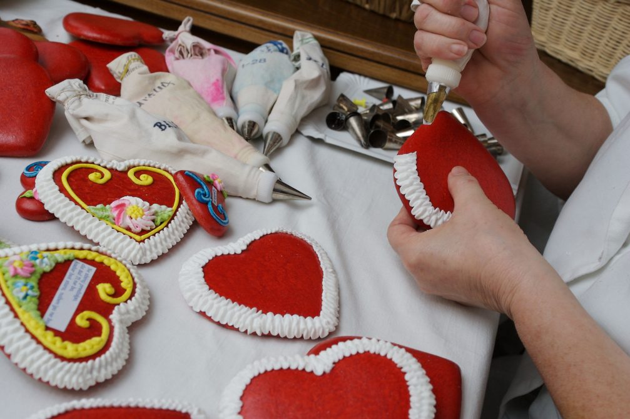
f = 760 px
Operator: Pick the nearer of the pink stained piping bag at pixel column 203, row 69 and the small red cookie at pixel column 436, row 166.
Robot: small red cookie
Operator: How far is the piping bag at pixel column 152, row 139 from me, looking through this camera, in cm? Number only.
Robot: 76.0
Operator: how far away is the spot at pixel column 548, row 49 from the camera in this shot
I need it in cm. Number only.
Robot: 104.2
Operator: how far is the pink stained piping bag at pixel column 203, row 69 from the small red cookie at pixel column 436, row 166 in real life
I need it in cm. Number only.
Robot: 33.5
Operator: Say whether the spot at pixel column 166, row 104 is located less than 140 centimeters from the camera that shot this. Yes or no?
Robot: Yes.
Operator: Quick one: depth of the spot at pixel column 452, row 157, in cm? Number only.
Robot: 72.4
